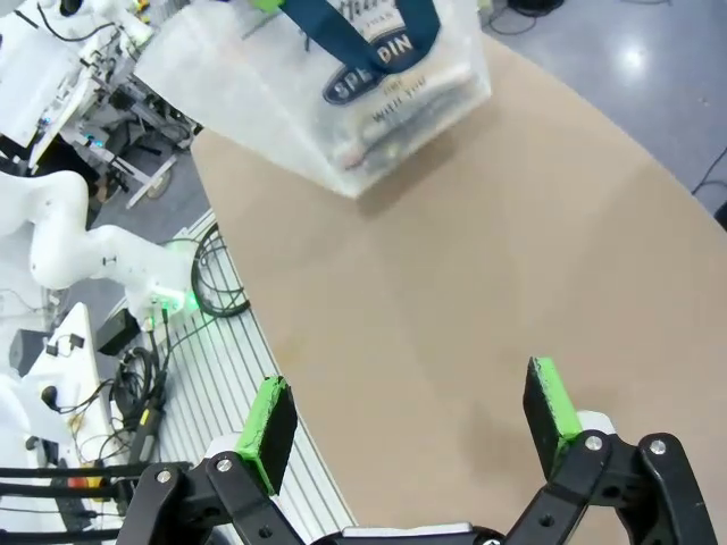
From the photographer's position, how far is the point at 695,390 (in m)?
0.362

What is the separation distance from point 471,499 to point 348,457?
0.521ft

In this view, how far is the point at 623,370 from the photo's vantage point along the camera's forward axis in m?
0.404

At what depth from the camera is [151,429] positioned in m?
0.606

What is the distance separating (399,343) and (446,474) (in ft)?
0.563

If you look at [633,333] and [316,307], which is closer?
[633,333]

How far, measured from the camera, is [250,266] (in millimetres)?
640

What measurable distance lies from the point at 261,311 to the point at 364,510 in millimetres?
317

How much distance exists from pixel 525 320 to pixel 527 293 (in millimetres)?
35

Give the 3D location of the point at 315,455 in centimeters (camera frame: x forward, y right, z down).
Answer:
(49.5, -7.0, 22.6)

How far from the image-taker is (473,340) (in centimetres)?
48.1

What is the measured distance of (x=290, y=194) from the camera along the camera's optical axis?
2.206ft

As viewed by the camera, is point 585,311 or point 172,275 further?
point 172,275

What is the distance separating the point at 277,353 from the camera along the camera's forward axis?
562 millimetres

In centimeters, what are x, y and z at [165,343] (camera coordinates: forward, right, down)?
(67.1, -36.5, 11.3)

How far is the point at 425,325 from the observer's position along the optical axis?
50.9cm

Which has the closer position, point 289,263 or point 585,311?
point 585,311
